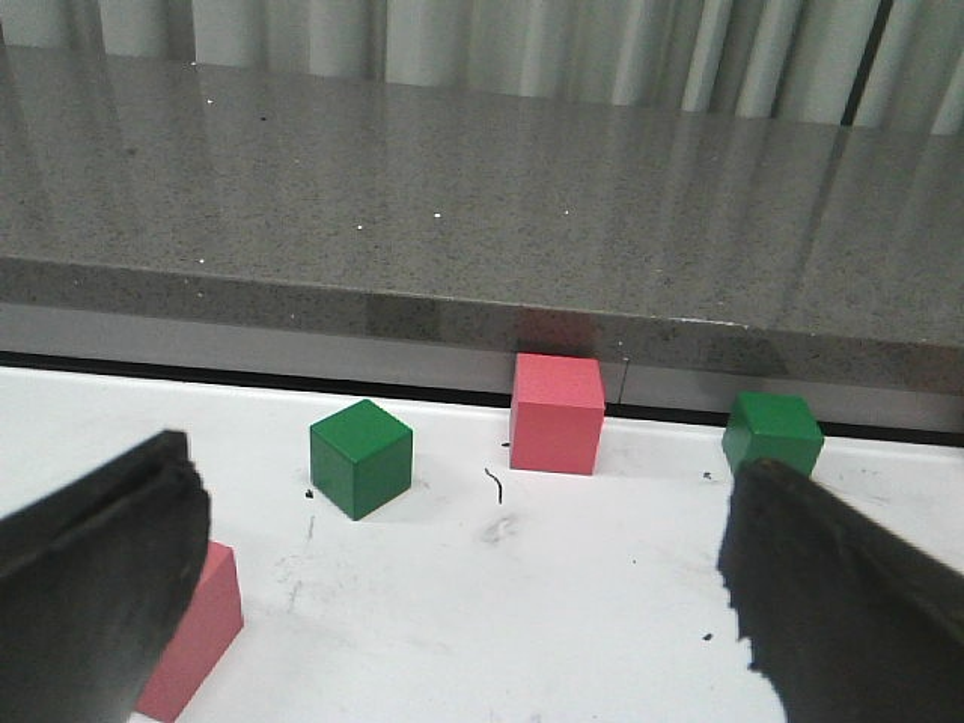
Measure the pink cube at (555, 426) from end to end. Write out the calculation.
Physical span: about 8.0 cm
Edge pixels: (552, 470), (562, 357)
Span in the image = sqrt((562 - 552)^2 + (470 - 357)^2) = 113 px
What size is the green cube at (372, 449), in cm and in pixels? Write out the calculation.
Physical span: about 7.1 cm
Edge pixels: (316, 484), (406, 428)
Span in the image = sqrt((406 - 316)^2 + (484 - 428)^2) = 106 px
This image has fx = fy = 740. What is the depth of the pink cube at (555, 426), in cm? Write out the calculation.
Depth = focal length * physical span / span in the image = 740 * 8.0 / 113 = 52.4 cm
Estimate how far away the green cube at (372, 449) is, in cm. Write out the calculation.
Depth = focal length * physical span / span in the image = 740 * 7.1 / 106 = 49.6 cm
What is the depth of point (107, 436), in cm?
51.7
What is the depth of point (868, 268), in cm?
63.8
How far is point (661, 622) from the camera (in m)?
0.422
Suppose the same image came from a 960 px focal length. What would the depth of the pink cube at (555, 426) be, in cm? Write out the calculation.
Depth = focal length * physical span / span in the image = 960 * 8.0 / 113 = 68.0 cm
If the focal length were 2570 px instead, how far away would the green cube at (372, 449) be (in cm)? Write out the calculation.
Depth = focal length * physical span / span in the image = 2570 * 7.1 / 106 = 172.1 cm
